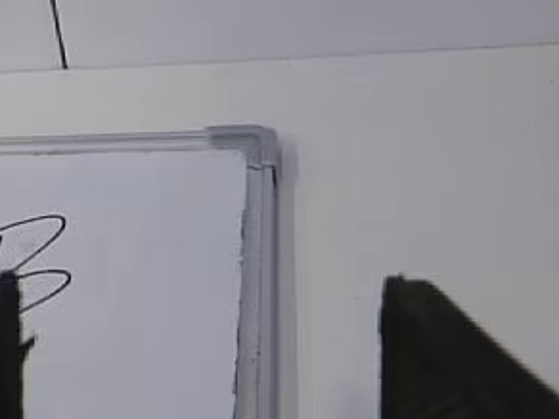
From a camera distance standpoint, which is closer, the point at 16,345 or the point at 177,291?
the point at 16,345

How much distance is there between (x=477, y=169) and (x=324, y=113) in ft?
0.382

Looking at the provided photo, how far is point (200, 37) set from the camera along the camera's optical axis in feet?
2.307

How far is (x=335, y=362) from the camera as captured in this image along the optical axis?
1.584ft

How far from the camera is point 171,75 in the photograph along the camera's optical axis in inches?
27.87

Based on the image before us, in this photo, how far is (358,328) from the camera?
19.67 inches

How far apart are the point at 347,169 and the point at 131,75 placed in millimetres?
203

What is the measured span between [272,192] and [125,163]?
0.338 ft

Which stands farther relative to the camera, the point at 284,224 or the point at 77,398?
the point at 284,224

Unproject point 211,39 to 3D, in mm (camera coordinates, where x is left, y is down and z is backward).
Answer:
(51, -129, -705)

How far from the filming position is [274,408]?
1.496 feet

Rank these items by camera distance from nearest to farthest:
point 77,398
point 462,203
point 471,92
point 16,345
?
point 16,345 < point 77,398 < point 462,203 < point 471,92

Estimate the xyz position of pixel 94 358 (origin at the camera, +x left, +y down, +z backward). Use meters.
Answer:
(0.094, 0.076, -0.477)

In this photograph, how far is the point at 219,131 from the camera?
62.7 cm

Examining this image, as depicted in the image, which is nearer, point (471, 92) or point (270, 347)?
point (270, 347)

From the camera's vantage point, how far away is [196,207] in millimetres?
569

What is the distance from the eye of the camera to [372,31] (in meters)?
0.706

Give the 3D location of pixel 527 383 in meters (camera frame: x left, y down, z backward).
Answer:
(-0.024, 0.017, -0.094)

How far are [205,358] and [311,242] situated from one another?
4.41 inches

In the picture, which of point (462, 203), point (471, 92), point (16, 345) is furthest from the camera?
point (471, 92)

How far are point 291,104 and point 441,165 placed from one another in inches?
4.81

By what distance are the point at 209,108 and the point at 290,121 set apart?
61 millimetres

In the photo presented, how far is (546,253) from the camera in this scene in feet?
1.772
